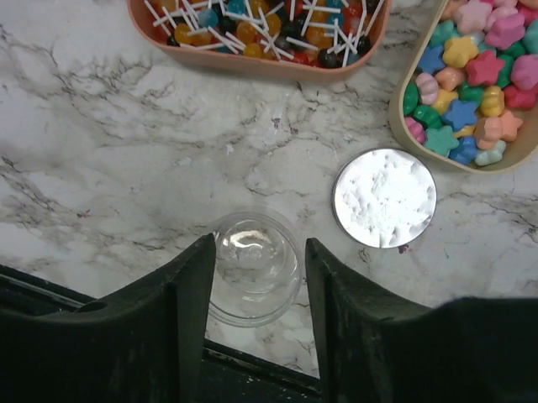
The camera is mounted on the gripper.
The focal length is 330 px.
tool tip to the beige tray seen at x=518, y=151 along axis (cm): 9.8
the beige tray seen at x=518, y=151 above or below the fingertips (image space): above
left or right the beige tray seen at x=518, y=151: right
